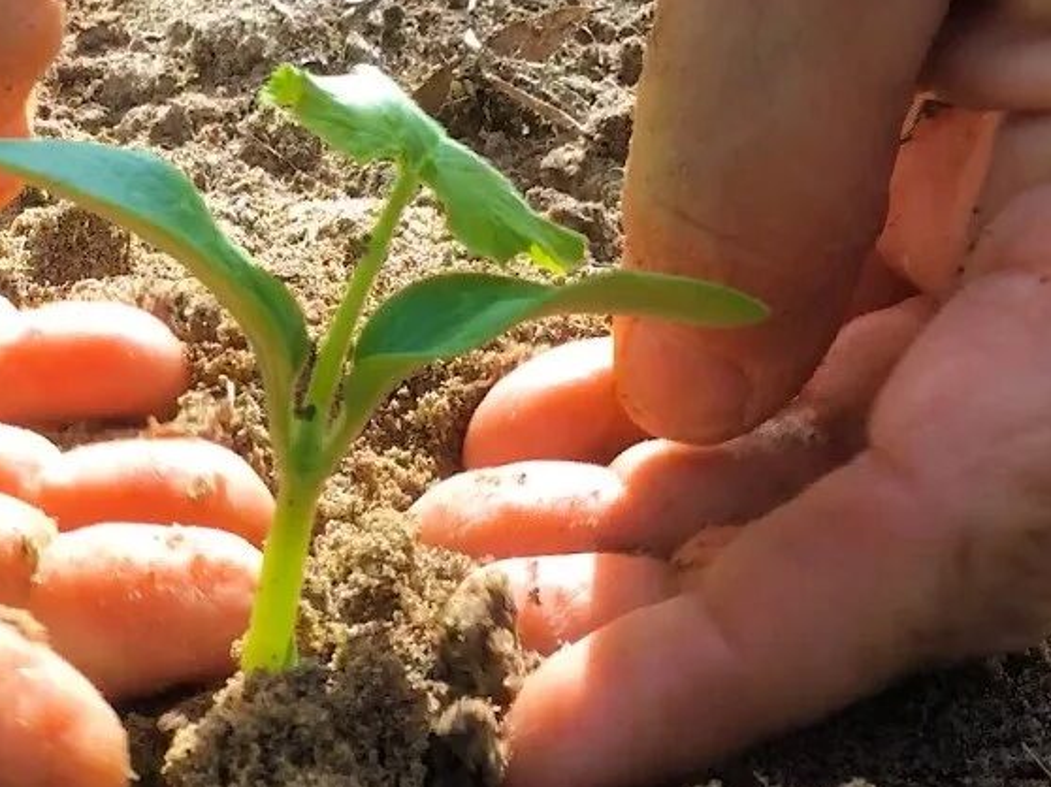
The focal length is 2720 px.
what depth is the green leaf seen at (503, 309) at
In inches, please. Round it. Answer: 9
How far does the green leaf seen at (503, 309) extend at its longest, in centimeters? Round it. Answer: 4
